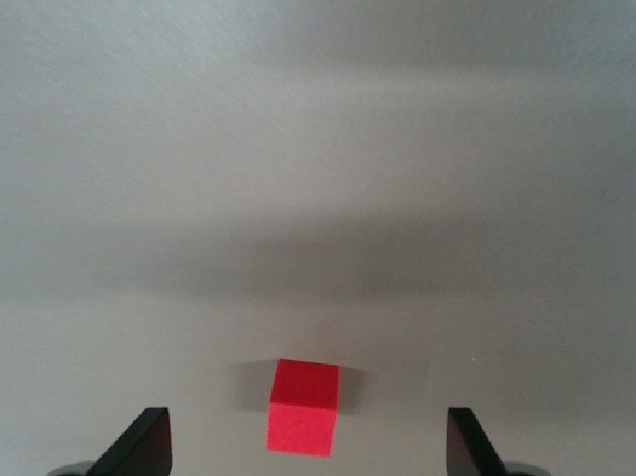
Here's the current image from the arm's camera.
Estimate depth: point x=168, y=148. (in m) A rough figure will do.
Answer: 0.20 m
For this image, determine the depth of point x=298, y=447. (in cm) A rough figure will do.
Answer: 22 cm
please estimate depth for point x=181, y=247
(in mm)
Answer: 222 mm
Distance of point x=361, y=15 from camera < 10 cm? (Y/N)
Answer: N
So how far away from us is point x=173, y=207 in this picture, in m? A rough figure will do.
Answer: 0.21 m
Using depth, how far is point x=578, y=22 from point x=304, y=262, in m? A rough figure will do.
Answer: 0.14 m
